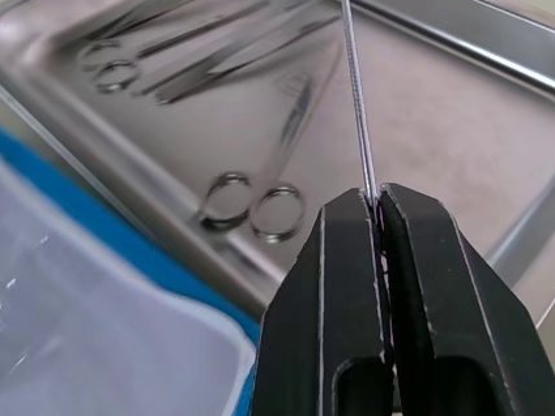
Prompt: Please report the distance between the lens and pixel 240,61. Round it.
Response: 0.27 m

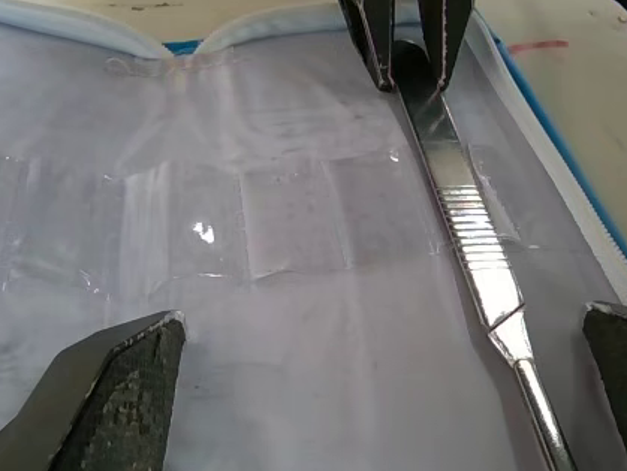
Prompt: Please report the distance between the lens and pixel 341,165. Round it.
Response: 0.12 m

